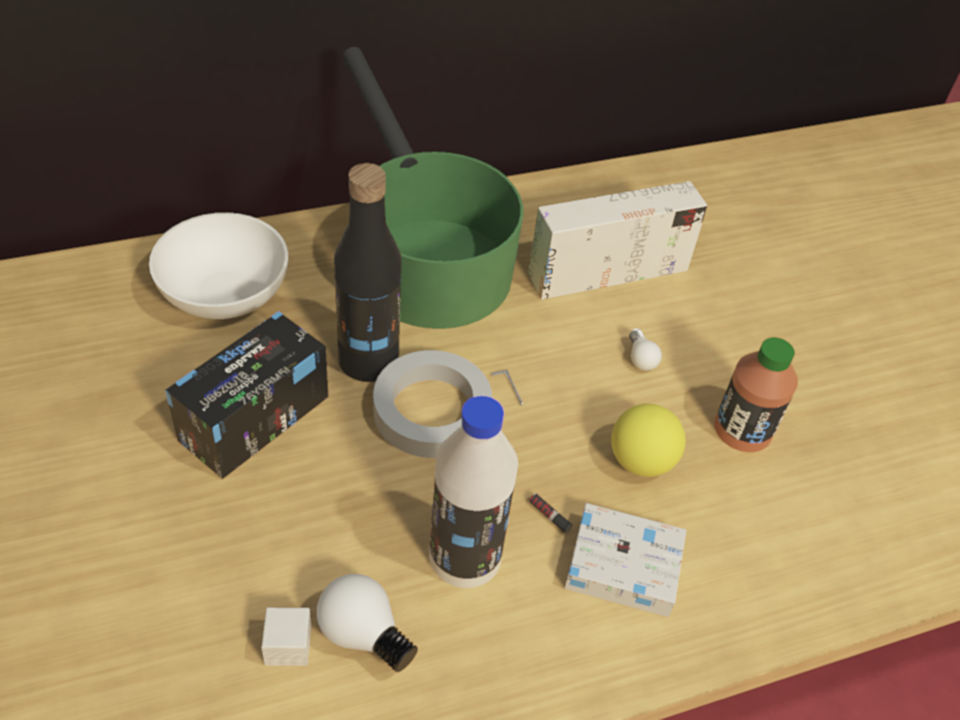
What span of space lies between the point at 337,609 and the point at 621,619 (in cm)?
23.8

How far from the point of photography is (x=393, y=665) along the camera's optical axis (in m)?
0.792

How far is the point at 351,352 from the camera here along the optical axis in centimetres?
98.4

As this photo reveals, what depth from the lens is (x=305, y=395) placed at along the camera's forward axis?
0.959 meters

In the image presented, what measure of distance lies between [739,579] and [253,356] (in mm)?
467

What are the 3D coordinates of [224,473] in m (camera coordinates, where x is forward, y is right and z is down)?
(0.922, -0.226, 0.101)

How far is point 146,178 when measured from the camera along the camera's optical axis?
1.292 metres

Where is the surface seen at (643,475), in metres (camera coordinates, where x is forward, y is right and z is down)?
(0.939, 0.147, 0.104)

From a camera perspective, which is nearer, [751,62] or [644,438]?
[644,438]

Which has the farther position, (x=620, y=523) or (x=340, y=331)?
(x=340, y=331)

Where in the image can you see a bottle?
(367, 281)

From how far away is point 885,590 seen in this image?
902 millimetres

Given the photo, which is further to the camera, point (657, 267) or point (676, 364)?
point (657, 267)

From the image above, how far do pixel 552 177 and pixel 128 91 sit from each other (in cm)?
50.1

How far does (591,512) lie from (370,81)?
545 mm

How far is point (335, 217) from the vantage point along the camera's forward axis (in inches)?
45.85

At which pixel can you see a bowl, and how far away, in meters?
[219, 265], 1.094 meters

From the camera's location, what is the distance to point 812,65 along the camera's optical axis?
1.534m

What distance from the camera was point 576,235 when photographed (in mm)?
1046
